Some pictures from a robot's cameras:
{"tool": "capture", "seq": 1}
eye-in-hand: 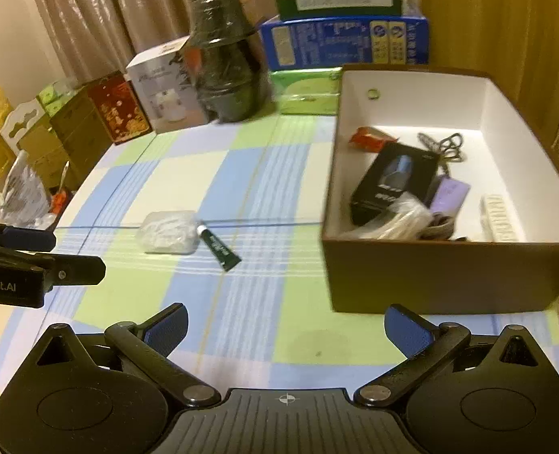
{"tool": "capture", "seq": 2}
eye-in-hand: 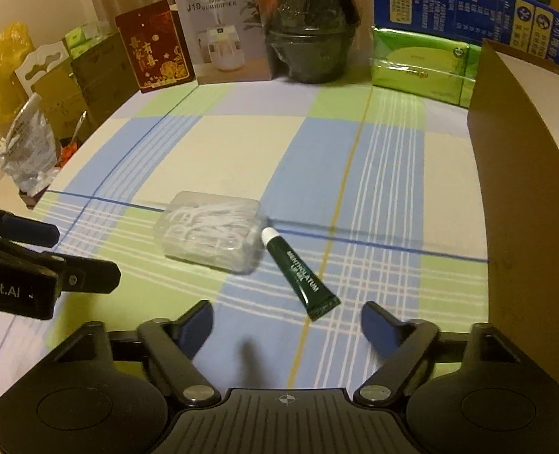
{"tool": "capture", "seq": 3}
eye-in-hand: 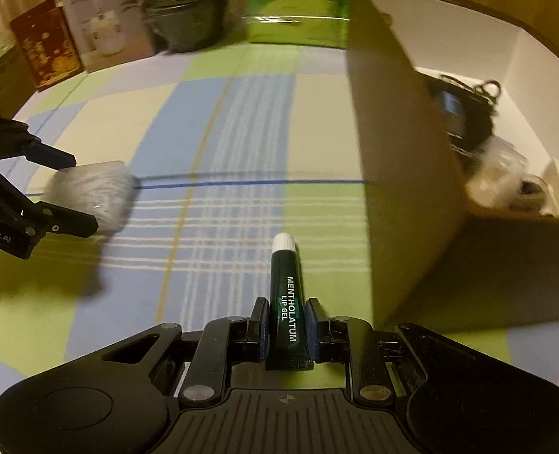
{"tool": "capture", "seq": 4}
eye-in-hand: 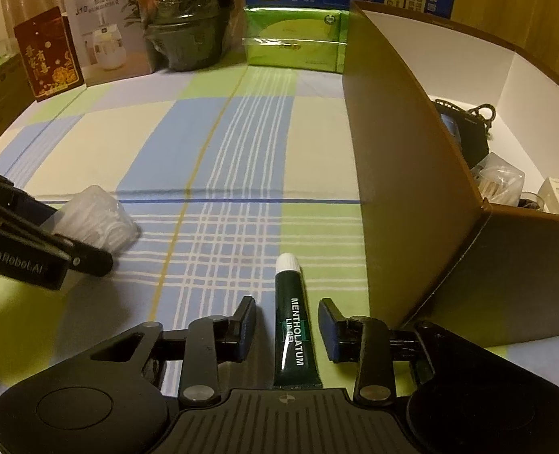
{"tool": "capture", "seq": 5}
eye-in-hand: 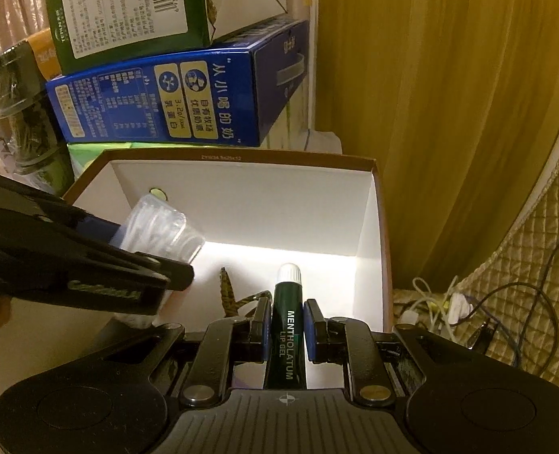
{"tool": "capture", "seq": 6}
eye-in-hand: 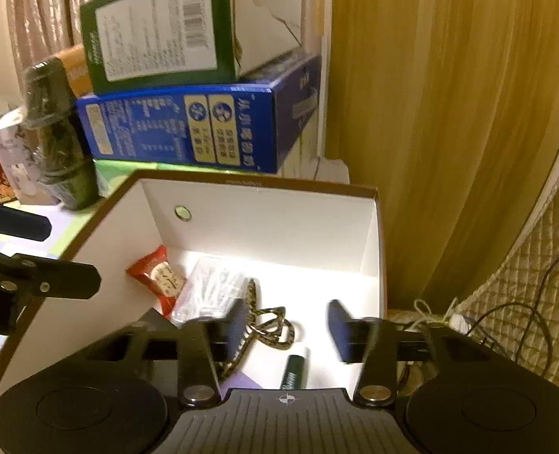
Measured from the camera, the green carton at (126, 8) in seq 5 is 18.6 cm away.
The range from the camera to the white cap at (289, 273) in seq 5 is 15.2 cm.
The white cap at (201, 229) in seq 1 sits 38.9 cm from the camera.
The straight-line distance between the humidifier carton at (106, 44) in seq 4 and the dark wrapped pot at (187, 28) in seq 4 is 14.8 cm.
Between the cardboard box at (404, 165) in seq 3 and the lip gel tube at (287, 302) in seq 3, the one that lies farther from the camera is the lip gel tube.
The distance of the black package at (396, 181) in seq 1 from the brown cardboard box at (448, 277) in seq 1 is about 14.8 cm.
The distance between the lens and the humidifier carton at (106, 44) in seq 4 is 35.2 cm.
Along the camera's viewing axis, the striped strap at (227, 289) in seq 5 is 26.1 cm out.
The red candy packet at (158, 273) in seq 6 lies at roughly 28.7 cm from the camera.
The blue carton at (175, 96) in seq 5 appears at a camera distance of 24.1 cm.
